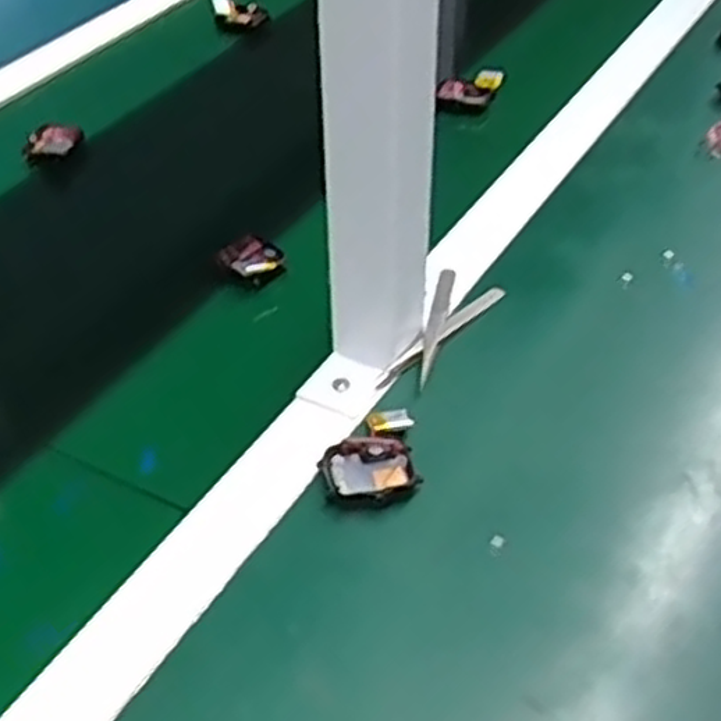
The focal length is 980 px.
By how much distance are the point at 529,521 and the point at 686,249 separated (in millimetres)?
247

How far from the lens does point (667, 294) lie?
1.975 ft

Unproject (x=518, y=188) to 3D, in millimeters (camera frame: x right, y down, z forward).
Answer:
(180, -195, 1129)

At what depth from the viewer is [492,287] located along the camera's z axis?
607 millimetres

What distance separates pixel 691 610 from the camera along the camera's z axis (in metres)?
0.435

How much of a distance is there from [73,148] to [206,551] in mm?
386

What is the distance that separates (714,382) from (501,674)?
0.760 feet

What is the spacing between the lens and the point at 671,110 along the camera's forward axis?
74.7 centimetres

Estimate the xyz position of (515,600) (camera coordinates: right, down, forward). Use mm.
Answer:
(71, 109, 440)

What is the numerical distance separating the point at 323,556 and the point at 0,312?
473 millimetres

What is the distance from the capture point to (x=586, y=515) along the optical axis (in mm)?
478

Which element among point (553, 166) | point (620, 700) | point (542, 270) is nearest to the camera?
point (620, 700)

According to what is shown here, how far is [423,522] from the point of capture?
0.471m

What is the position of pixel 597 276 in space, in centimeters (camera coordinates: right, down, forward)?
(14.9, -5.3, 61.9)

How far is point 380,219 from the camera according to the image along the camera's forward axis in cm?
49.0

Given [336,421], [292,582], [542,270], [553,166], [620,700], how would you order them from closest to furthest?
[620,700] → [292,582] → [336,421] → [542,270] → [553,166]

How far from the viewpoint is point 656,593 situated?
44.0 centimetres

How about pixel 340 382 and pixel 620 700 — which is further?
pixel 340 382

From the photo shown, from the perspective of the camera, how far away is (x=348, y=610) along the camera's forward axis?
43.3 cm

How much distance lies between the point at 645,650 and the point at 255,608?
17.3cm

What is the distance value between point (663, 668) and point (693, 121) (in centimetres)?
47.4

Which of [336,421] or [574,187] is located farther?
[574,187]
